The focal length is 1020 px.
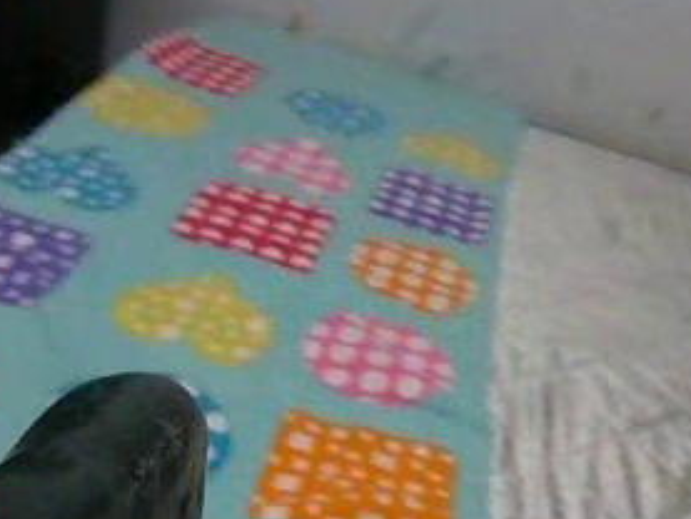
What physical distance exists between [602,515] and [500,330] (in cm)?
23.8

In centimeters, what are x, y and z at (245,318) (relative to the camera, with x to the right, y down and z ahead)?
(-7.8, 4.8, 82.5)

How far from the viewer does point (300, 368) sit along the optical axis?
0.783 meters

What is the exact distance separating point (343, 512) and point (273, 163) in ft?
1.683

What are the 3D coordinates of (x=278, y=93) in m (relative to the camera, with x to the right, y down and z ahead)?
(-0.076, -0.190, 1.243)

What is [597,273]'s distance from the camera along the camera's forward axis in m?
1.061

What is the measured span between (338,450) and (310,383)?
0.259 ft

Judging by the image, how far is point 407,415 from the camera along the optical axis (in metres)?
0.759

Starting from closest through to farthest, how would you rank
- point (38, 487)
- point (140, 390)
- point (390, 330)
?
point (38, 487) < point (140, 390) < point (390, 330)

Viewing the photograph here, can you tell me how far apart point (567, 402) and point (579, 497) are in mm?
122

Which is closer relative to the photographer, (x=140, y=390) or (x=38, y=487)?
(x=38, y=487)

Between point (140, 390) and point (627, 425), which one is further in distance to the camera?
point (627, 425)

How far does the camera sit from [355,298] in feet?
2.922

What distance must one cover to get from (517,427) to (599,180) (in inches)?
23.48

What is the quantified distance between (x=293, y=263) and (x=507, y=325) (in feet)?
0.653

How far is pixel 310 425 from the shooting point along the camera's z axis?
723 millimetres

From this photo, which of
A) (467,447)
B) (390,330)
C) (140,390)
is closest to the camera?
(140,390)

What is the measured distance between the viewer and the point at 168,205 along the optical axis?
95.2 cm

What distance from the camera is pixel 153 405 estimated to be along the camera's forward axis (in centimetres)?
9.5

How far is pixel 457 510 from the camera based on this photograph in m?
0.671

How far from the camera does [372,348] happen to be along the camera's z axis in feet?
2.721

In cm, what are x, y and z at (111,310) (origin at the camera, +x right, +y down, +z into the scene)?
(-17.5, 4.1, 79.4)

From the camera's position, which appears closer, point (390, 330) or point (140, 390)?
point (140, 390)
